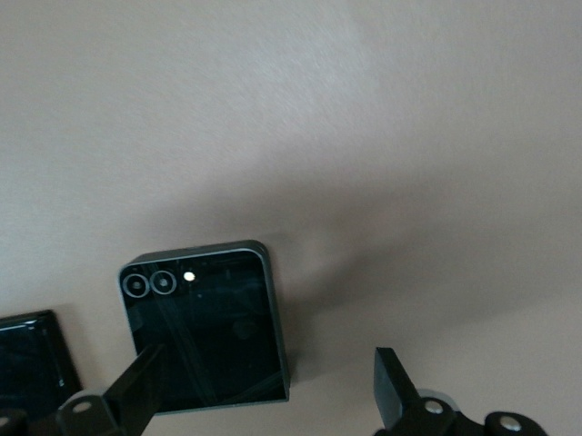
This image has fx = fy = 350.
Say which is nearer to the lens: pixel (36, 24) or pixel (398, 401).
pixel (398, 401)
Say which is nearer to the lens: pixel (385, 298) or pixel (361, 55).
pixel (361, 55)
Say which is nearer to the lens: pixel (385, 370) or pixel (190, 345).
pixel (385, 370)
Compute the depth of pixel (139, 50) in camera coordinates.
about 15.6 centimetres
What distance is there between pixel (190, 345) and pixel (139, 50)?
about 13.8 centimetres
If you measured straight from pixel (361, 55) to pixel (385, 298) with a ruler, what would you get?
about 11.5 centimetres
